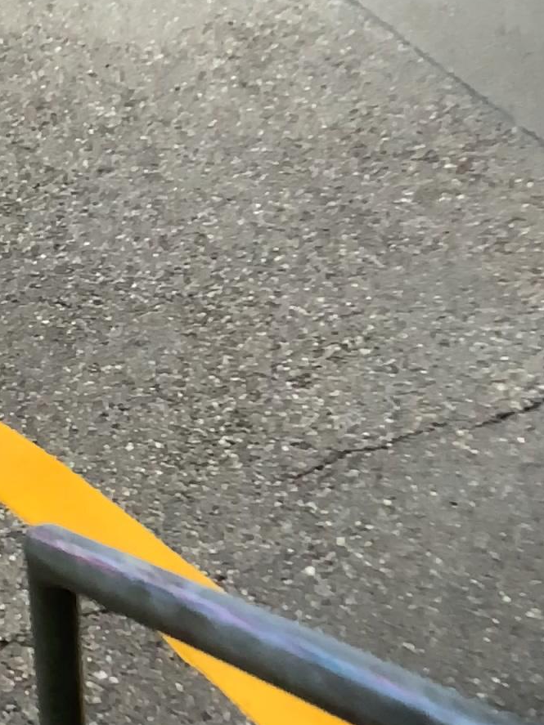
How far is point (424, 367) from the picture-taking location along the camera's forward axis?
290cm

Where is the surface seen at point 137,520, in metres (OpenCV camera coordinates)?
(-0.26, 0.30, 2.49)

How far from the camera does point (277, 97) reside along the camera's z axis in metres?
3.86

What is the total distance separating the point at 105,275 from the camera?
3135mm

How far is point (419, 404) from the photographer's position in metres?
2.80

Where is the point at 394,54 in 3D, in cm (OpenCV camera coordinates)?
(39, -99, 413)

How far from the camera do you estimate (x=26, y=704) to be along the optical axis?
2.17 meters

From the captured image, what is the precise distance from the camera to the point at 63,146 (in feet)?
11.8

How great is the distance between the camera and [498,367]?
2.90 metres

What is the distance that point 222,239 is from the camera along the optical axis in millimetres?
3274

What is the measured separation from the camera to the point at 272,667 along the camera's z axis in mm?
797

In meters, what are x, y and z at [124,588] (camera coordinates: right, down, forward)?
(-0.10, 0.16, 0.93)
